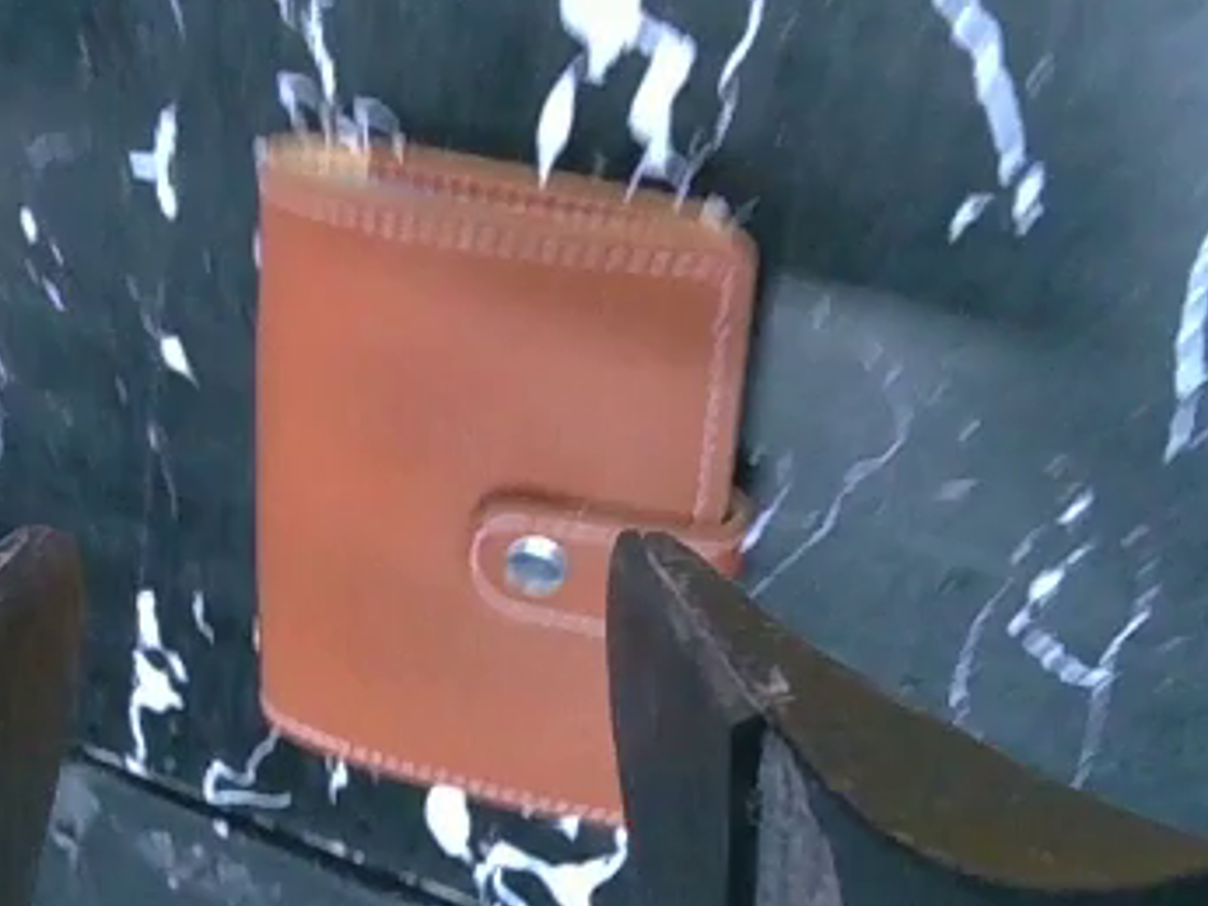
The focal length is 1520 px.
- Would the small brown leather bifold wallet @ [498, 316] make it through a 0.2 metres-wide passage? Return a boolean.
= true
